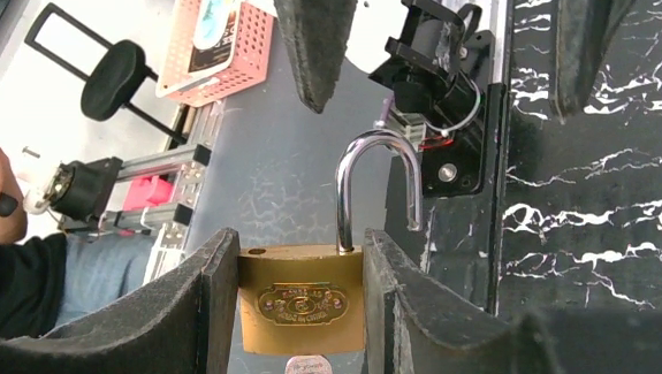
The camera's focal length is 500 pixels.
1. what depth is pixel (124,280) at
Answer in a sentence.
Pixel (124,280) has a depth from the camera of 93.5 cm.
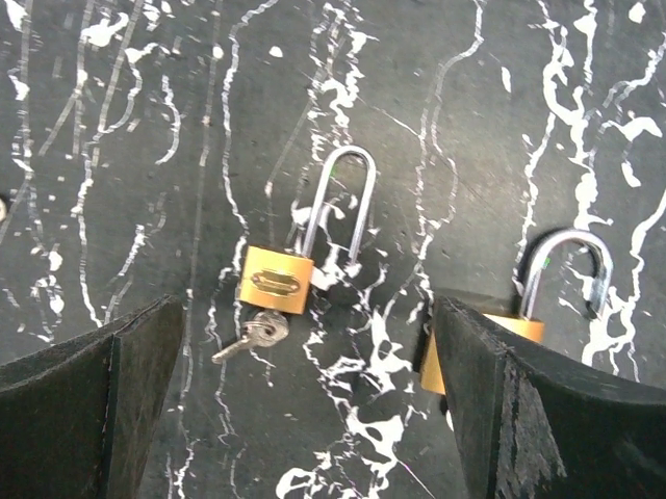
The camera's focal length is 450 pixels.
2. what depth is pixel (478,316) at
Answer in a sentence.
Pixel (478,316) has a depth from the camera of 12.1 cm.
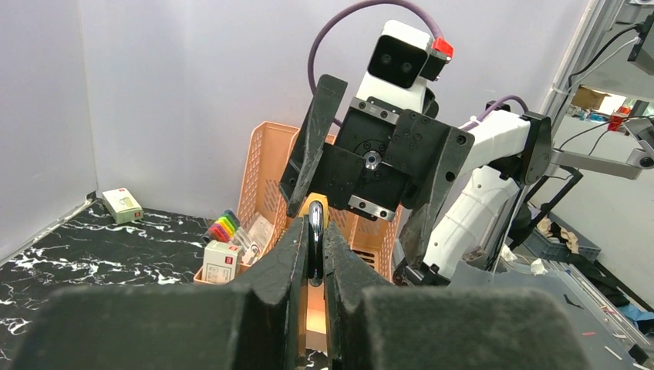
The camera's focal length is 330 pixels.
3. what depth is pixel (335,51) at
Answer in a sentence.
Pixel (335,51) has a depth from the camera of 70.3 cm.
